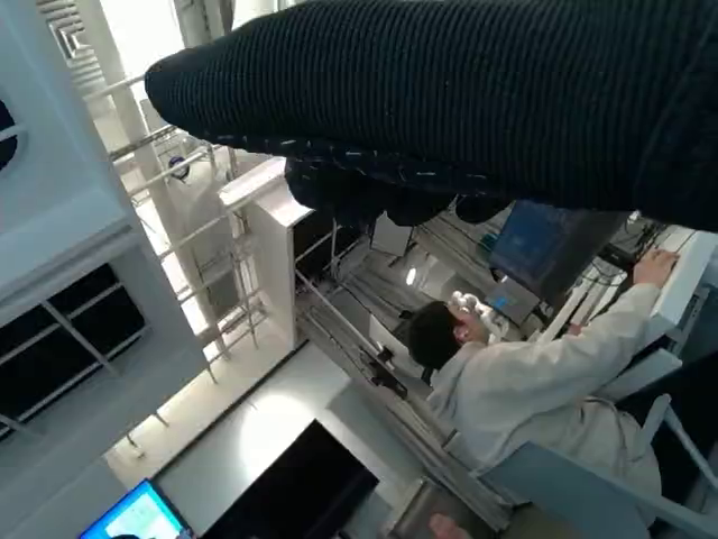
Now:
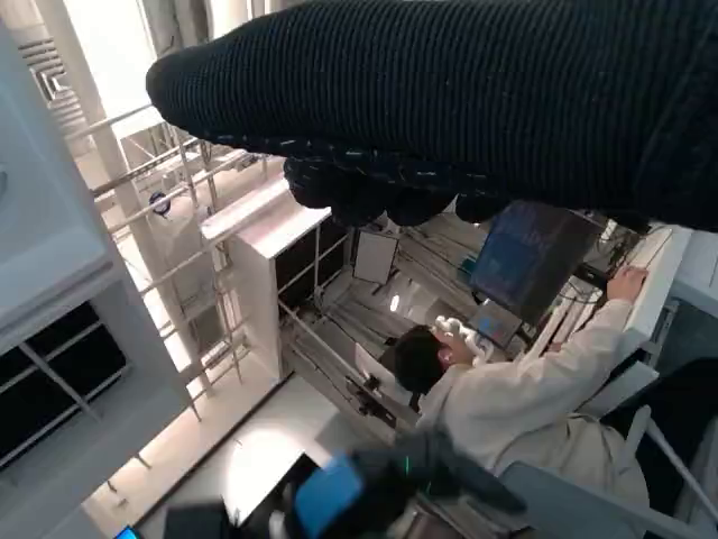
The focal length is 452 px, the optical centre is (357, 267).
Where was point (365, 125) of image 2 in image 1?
on the gripper
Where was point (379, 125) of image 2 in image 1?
on the gripper
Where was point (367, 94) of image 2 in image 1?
on the gripper
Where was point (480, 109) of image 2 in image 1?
on the gripper
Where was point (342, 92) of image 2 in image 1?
on the gripper
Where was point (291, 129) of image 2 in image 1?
on the gripper
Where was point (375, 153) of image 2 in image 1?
on the gripper
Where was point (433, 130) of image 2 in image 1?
on the gripper
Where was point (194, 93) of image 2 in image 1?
on the gripper
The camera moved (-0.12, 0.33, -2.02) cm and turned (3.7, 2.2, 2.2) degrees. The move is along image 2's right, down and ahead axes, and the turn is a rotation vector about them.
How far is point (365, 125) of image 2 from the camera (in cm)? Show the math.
Match in image 1: it moves with the camera, so can't triangulate
Depth ≈ 6.8 cm
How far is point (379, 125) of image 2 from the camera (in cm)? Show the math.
Match in image 1: it moves with the camera, so can't triangulate
Depth ≈ 6.7 cm
